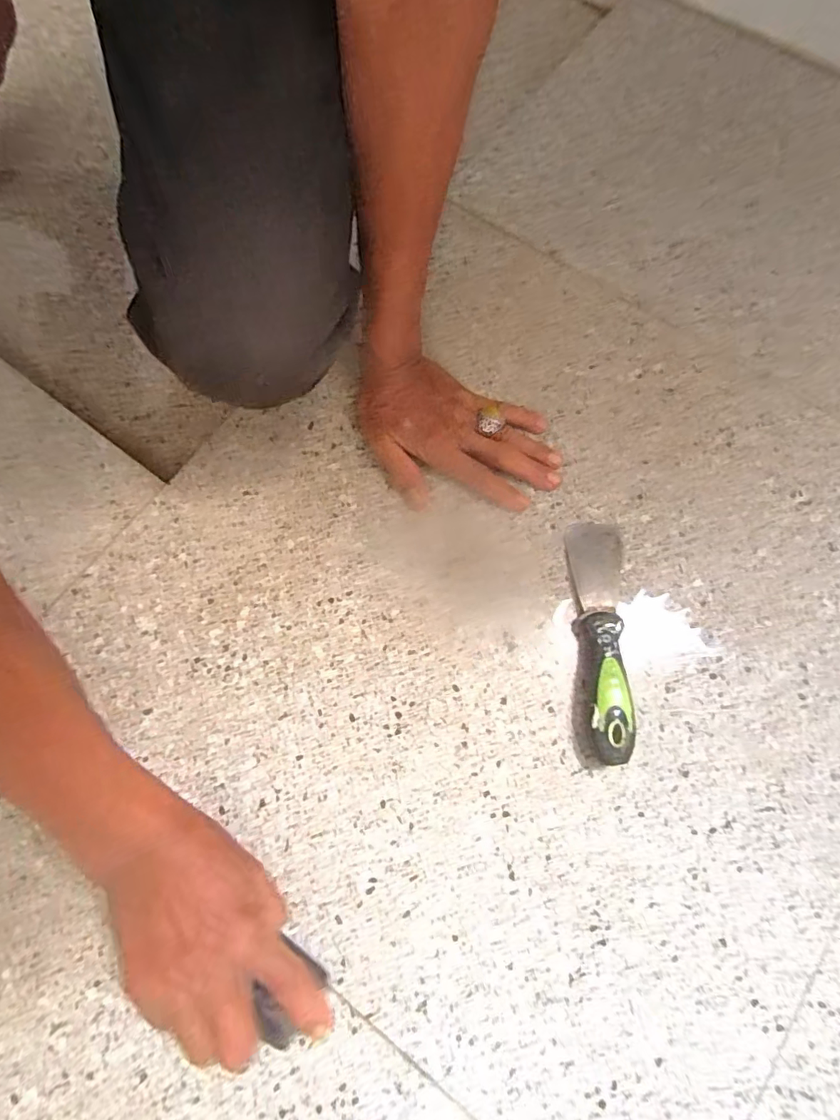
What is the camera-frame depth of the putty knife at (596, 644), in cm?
39.4
